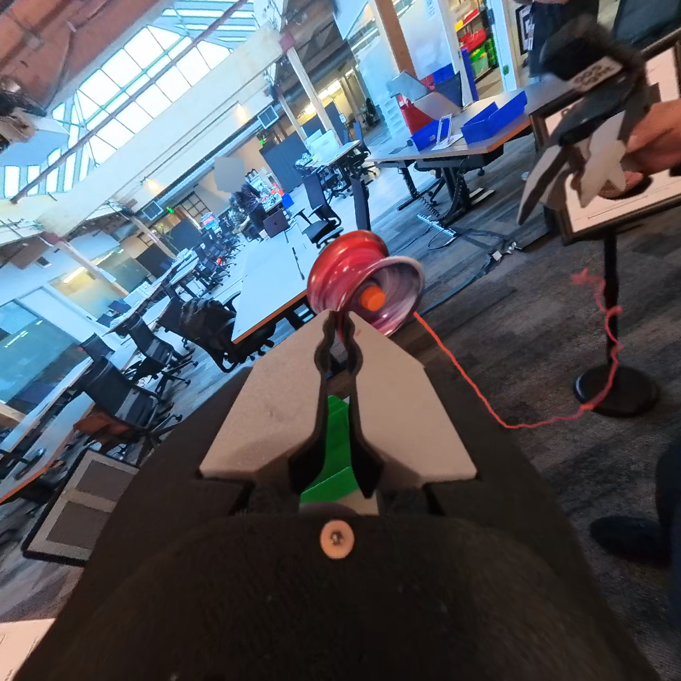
Input: As seen in the photo, which lies farther from the camera: pixel <631, 99> or pixel <565, 468>?
Output: Pixel <565, 468>.
Input: How much distance lies between pixel <514, 368> and pixel <631, 283>, point to point, in metres?
Output: About 0.71 meters.
Input: How far is pixel <182, 369> beyond pixel <631, 283> as seen from the camera, in metres?
Output: About 2.79 meters.
Input: Estimate depth: pixel <19, 568>. (in metres)
Output: About 2.82 meters.
Input: Depth reading at pixel <574, 368>, in metres?
Output: About 1.30 meters.
Input: At what distance from the camera does pixel <514, 368> appear, in metres?
Output: About 1.45 meters.
